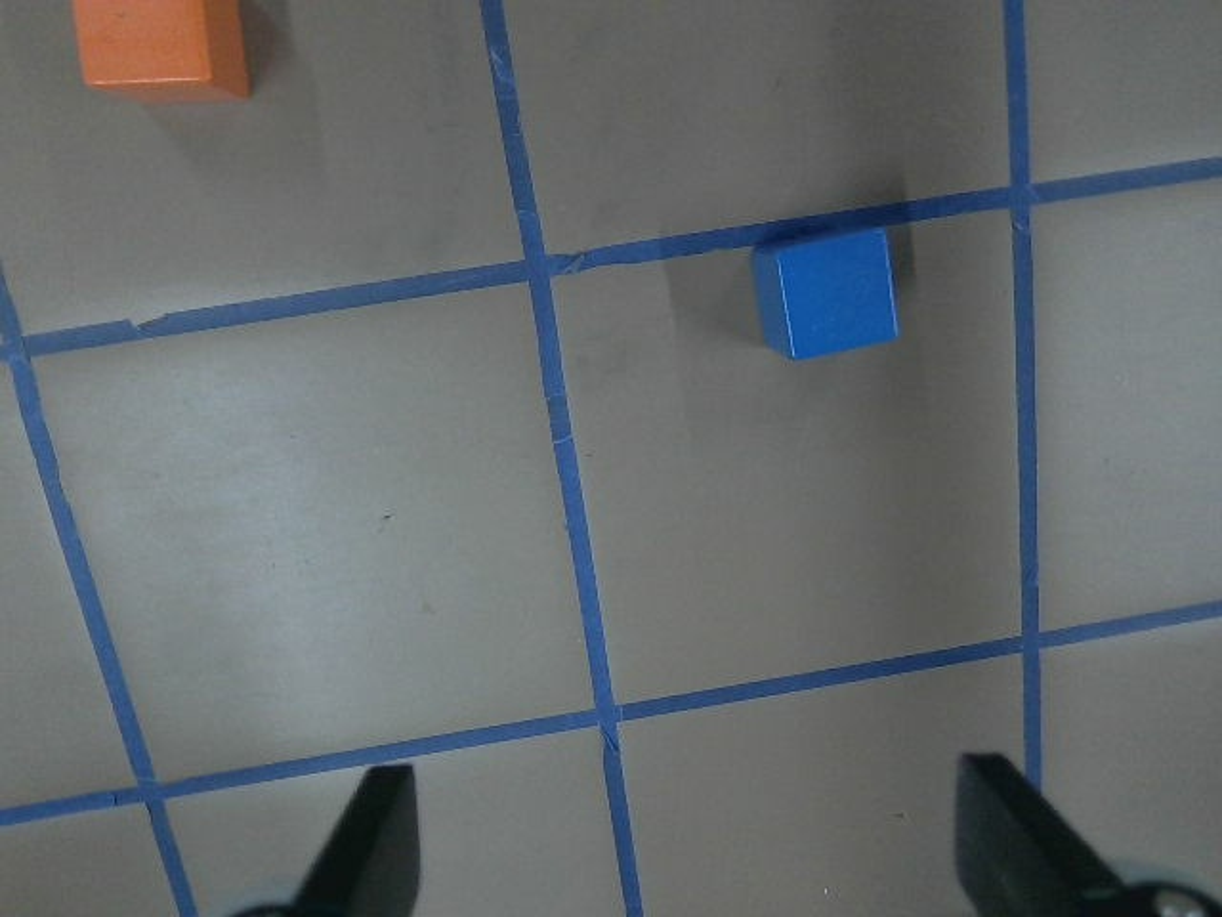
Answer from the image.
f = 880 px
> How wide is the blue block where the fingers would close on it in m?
about 0.061 m
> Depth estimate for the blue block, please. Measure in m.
about 0.382 m
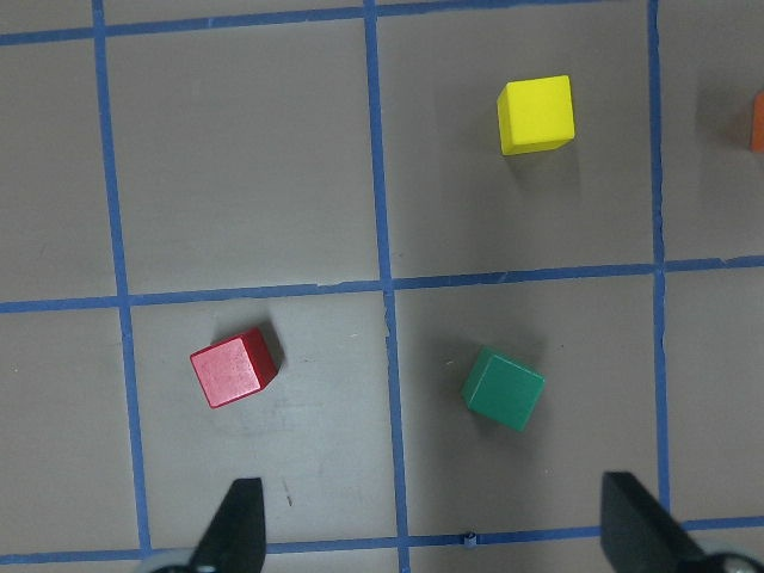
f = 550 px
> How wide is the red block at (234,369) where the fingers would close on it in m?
about 0.062 m
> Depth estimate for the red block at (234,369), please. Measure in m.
about 0.453 m
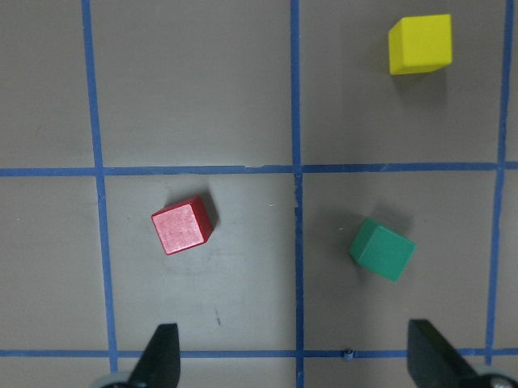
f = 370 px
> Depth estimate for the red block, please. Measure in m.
about 0.412 m
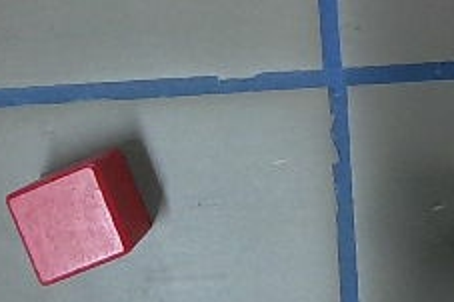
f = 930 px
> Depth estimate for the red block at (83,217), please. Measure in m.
about 0.455 m
